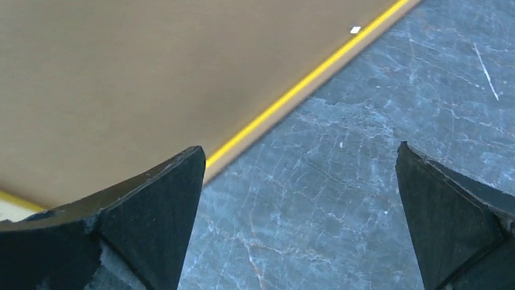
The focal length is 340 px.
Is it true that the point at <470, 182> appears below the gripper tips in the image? Yes
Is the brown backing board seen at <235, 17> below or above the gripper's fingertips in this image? Above
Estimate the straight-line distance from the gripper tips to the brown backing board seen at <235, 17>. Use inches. About 5.7 inches
